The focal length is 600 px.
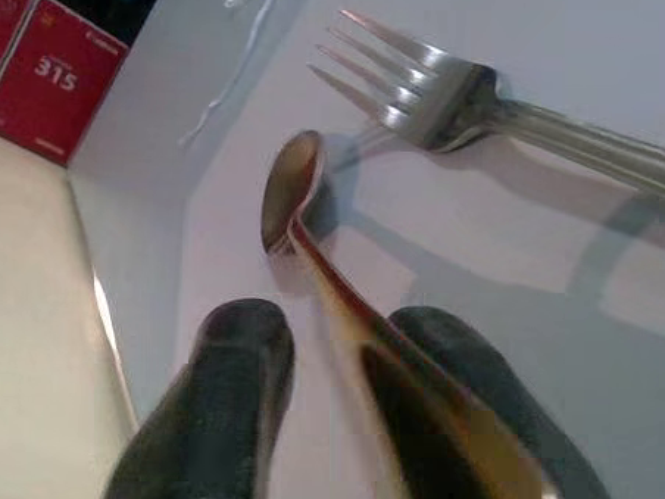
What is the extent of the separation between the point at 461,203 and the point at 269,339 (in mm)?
73

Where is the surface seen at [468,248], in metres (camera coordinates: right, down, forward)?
(0.029, 0.000, 0.133)

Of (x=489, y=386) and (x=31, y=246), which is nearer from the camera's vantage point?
(x=489, y=386)

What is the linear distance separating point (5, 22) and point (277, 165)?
1.677ft

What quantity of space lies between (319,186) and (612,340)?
108mm

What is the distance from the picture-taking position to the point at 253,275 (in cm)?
20.3

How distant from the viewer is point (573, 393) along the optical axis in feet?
0.330

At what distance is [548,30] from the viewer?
0.139m

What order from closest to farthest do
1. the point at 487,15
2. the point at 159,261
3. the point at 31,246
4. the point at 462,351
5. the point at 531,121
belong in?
1. the point at 462,351
2. the point at 531,121
3. the point at 487,15
4. the point at 159,261
5. the point at 31,246

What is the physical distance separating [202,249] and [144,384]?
6.1cm

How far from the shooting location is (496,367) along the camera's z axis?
93 millimetres

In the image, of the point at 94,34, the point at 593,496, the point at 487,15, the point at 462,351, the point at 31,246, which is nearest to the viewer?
the point at 593,496

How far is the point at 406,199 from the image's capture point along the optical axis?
156 millimetres

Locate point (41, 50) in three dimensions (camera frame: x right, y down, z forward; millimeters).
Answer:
(-295, -202, 591)

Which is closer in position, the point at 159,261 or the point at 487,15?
the point at 487,15

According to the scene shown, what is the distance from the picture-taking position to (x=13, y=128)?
1.964 ft

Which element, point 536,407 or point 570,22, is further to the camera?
point 570,22

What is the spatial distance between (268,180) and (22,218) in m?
0.292

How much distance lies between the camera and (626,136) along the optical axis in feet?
0.372

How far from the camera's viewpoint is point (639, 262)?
0.337ft

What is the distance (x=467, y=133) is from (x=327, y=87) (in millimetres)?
80

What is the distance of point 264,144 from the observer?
23.9cm

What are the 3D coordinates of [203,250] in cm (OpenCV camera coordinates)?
(-5.4, 0.1, 24.6)
